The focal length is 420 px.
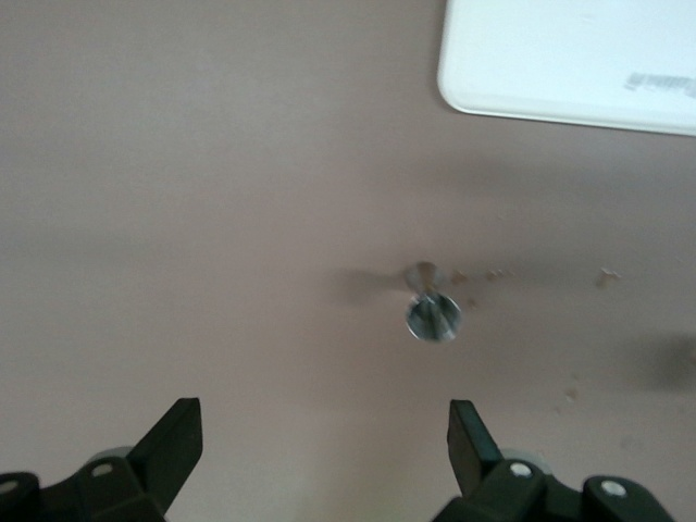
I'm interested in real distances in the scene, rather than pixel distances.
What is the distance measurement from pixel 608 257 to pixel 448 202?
0.20 meters

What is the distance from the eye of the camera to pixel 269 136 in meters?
0.45

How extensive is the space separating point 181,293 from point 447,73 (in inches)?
15.23

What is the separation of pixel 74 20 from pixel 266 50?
19.6 centimetres

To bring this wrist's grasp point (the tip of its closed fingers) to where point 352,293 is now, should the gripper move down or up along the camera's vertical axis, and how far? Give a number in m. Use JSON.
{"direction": "up", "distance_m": 0.030}

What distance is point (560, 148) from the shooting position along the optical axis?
443 mm

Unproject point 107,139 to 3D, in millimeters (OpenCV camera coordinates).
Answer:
(-266, -137, 455)

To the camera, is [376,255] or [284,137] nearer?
[284,137]

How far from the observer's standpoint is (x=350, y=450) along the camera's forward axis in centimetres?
56.7

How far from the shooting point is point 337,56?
42.4 cm

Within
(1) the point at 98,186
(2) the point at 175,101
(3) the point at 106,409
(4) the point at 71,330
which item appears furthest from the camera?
(3) the point at 106,409

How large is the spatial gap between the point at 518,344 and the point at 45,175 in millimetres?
583

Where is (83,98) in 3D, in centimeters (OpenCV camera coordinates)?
(-28.5, -17.8, 44.3)

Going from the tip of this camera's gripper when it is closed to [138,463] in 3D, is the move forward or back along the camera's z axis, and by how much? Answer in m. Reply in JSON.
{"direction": "back", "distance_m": 0.050}

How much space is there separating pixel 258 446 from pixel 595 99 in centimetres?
57.8

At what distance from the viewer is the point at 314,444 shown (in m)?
0.57

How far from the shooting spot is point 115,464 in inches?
4.20

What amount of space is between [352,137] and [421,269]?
0.17 m

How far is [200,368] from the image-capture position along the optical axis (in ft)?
1.76

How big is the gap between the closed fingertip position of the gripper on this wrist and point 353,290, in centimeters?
33.6

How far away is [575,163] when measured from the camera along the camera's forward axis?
1.467ft

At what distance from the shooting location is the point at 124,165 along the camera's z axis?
46.3 centimetres

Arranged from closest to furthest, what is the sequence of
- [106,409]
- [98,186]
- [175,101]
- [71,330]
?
1. [175,101]
2. [98,186]
3. [71,330]
4. [106,409]

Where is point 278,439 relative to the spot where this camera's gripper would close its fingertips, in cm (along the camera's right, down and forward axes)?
(-8.7, 17.2, 40.1)

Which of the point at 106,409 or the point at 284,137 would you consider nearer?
the point at 284,137

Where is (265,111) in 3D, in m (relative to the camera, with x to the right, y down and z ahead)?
(-0.090, -0.162, 0.441)

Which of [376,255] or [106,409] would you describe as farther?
[106,409]
